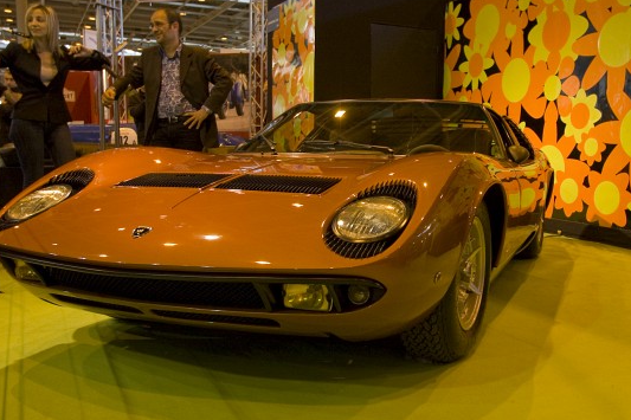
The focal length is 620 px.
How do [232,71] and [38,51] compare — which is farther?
[232,71]

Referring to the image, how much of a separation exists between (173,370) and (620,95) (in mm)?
4482

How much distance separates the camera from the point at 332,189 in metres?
1.97

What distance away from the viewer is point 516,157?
2.96 meters

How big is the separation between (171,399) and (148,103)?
2.42 metres

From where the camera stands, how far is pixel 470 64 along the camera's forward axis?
685 centimetres

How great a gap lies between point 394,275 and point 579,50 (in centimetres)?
465

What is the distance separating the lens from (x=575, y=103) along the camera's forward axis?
559 cm

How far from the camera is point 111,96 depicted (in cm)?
376

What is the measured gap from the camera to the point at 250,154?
9.59ft

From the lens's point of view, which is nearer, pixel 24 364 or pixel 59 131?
pixel 24 364

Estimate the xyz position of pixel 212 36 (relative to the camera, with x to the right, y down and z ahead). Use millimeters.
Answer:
(-3881, -6543, 23382)

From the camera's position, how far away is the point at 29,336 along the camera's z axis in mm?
2473

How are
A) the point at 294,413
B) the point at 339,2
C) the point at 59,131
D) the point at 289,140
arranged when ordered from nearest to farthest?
1. the point at 294,413
2. the point at 289,140
3. the point at 59,131
4. the point at 339,2

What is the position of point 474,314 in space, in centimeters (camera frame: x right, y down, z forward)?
(62, 41, 245)

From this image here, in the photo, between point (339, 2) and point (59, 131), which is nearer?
point (59, 131)

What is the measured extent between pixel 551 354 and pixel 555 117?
390 centimetres

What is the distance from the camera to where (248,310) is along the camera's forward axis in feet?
5.67

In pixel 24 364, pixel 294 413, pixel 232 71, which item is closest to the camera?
pixel 294 413

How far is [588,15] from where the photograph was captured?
5425mm

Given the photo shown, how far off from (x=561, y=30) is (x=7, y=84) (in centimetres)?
459

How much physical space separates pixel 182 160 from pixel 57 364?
3.09 ft

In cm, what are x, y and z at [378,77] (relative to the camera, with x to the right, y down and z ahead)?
(71, -150, 712)
